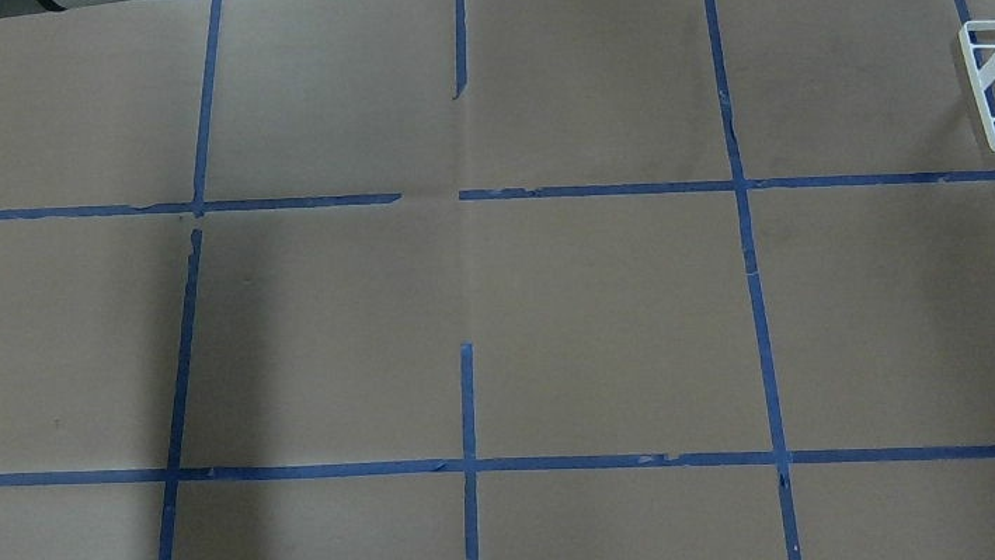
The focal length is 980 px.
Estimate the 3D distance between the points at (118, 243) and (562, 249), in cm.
39.8
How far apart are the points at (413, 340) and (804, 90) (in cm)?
43.0
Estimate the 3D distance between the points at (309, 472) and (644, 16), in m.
0.526
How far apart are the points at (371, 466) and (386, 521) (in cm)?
4.4
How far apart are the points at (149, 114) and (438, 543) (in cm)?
48.3
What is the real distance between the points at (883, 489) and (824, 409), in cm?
7.2
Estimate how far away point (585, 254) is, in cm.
85.7
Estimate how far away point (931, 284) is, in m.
0.830
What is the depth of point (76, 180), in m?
0.911
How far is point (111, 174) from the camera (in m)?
0.913
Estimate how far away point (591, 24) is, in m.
0.950
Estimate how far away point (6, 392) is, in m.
0.832
